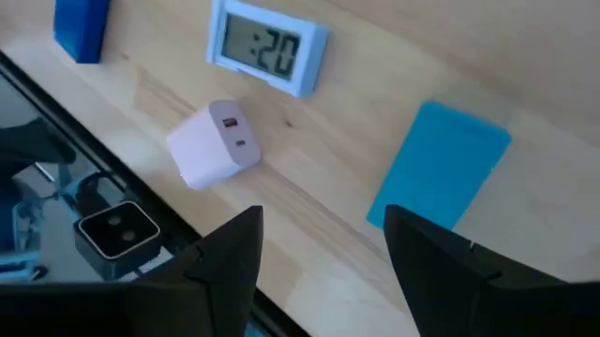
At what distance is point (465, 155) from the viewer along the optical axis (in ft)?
0.40

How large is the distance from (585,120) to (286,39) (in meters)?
0.13

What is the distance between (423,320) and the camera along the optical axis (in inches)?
3.20

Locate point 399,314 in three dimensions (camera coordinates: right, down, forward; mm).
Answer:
(57, 83, 173)

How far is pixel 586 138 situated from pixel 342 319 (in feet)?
0.52

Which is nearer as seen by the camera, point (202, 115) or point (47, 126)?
point (202, 115)

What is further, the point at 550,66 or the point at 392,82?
the point at 392,82

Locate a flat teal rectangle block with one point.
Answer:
[441, 178]

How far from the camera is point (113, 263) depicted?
8.17 inches

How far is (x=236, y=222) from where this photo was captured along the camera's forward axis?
90 millimetres

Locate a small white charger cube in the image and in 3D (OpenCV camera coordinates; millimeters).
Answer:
(211,145), at (-49, -13, 171)

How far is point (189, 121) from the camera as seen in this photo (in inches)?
6.93

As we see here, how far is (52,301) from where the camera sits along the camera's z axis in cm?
3.5

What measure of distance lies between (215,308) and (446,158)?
0.10 meters

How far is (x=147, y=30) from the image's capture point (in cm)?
21.0

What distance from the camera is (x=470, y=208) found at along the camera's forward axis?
0.14 meters

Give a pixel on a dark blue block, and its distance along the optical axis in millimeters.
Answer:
(81, 27), 220 millimeters

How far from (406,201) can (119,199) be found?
0.24 m

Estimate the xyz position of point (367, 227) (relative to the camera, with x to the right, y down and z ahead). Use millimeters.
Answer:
(37, 32, 168)

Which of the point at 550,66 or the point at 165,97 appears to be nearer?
the point at 550,66
